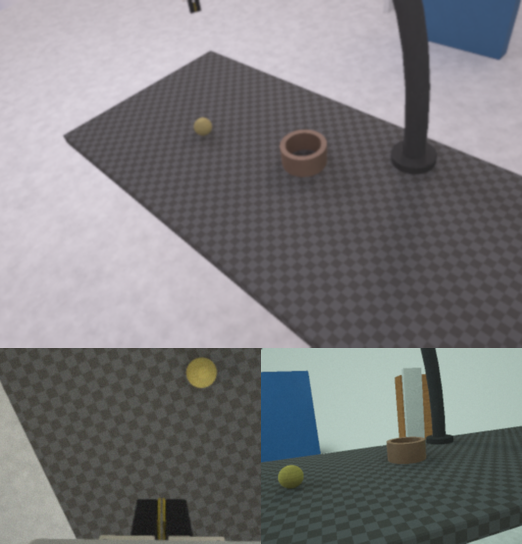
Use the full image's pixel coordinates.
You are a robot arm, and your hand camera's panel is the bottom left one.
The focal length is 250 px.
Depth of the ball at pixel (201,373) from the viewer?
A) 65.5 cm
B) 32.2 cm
B
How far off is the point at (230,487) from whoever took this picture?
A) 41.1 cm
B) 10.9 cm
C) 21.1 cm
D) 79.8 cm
A
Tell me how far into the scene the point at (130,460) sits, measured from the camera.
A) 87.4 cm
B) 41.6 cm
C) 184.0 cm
B
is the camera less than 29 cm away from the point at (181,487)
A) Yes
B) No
B
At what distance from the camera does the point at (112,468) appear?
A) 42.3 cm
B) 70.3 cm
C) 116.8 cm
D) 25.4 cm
A
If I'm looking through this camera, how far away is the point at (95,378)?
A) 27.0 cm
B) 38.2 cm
B
